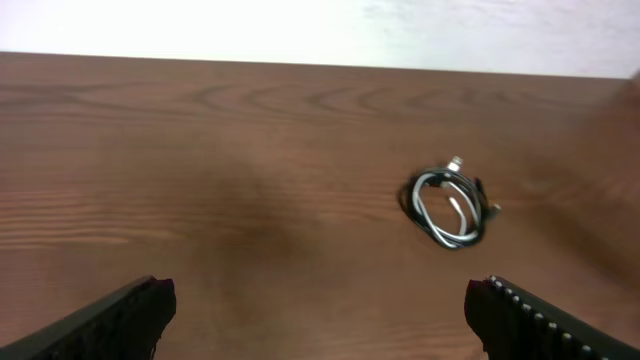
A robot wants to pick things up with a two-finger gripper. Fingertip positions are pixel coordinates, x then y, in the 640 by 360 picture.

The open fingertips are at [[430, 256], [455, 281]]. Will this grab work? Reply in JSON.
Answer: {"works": false, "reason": "misses"}

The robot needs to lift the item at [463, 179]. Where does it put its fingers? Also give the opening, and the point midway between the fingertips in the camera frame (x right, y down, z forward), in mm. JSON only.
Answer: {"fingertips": [[464, 220], [487, 242]], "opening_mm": 44, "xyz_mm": [230, 76, 485]}

